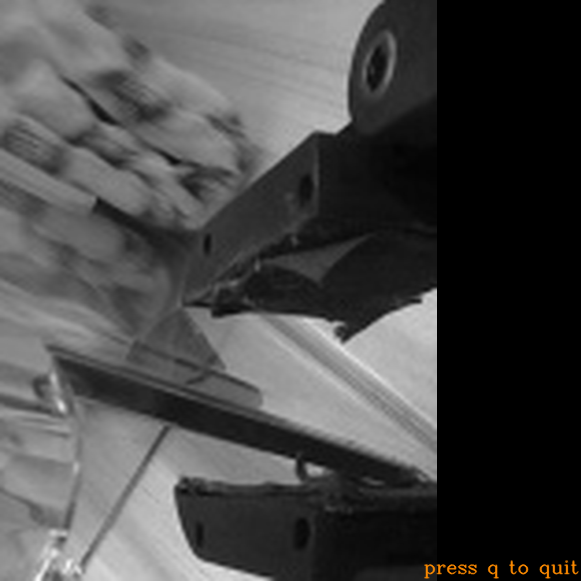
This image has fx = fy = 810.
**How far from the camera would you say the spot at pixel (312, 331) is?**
Approximately 16.3cm

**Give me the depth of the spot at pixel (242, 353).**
Approximately 17.3cm

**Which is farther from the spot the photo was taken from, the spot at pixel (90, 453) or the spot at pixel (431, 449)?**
The spot at pixel (90, 453)

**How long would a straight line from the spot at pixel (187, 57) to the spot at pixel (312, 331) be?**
Approximately 8.7cm

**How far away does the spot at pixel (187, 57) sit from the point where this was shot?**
Approximately 21.5cm

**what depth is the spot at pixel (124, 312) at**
Approximately 18.5cm

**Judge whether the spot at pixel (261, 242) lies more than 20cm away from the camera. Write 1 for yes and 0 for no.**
0

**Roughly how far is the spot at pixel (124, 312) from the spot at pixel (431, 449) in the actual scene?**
Approximately 7.8cm

